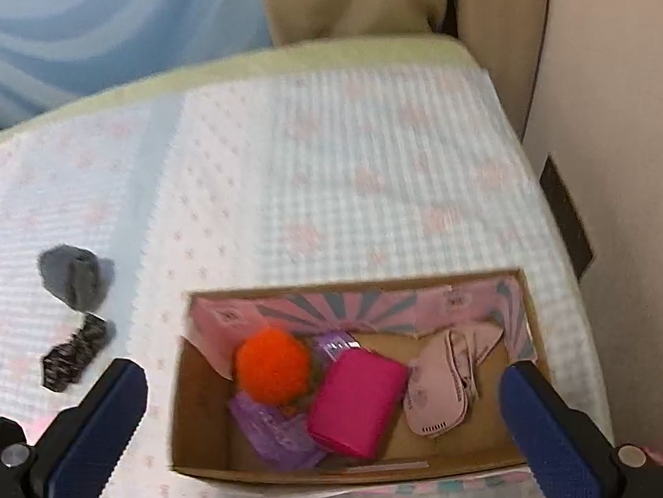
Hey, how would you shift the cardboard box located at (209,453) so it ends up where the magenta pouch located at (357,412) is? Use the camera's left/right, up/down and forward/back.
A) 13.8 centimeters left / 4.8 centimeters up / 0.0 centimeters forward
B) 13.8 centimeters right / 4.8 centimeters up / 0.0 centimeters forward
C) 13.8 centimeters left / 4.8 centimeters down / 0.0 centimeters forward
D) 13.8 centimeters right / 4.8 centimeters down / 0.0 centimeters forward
B)
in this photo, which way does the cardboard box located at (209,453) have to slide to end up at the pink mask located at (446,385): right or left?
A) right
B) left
A)
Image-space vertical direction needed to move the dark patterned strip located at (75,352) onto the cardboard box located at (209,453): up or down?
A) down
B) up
A)
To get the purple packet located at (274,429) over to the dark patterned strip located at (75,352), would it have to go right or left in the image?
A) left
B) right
A)
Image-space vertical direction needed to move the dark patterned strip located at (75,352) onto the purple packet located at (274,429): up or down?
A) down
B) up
A)
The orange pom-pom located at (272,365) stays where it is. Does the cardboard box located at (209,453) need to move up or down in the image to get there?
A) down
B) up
B)
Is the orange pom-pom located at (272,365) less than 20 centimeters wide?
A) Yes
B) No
A)
